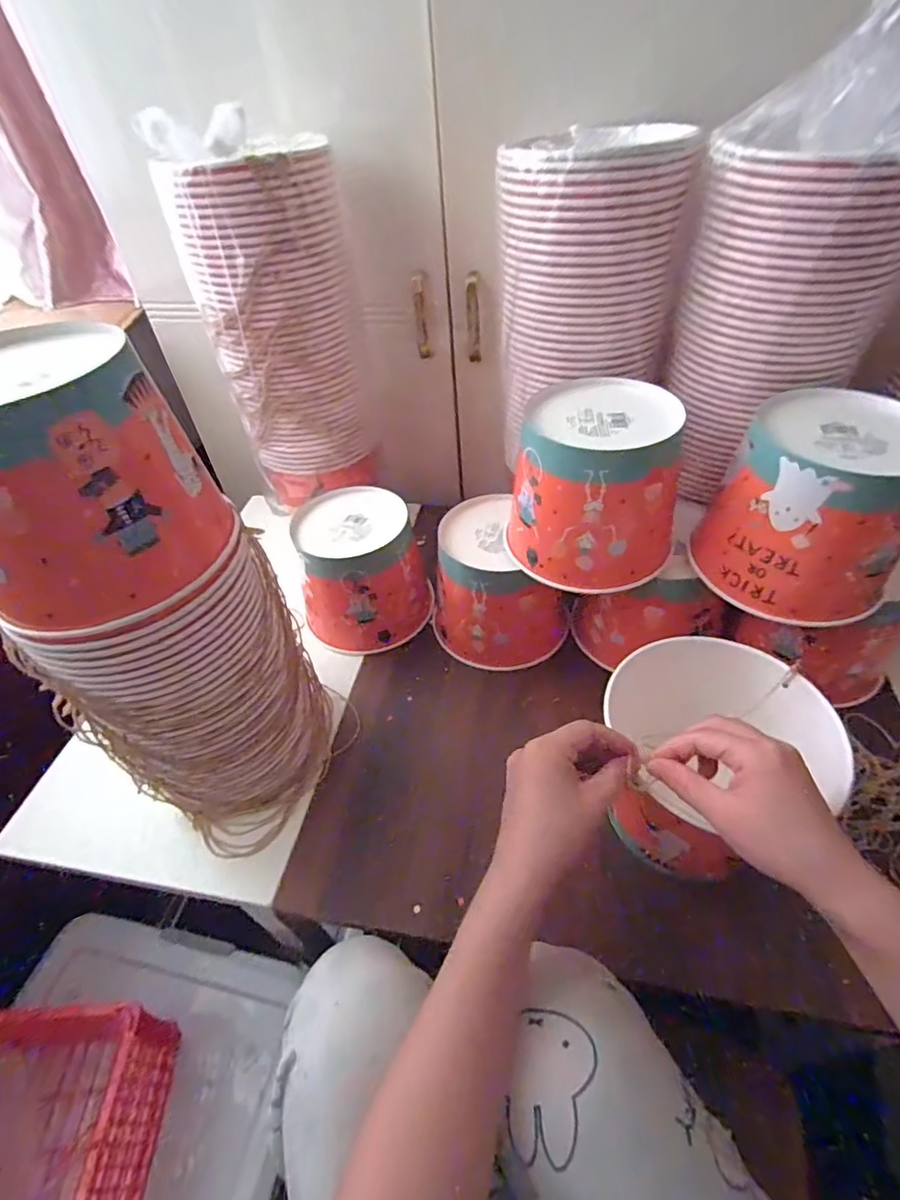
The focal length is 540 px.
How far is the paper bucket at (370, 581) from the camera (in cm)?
64.6
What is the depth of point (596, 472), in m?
0.433
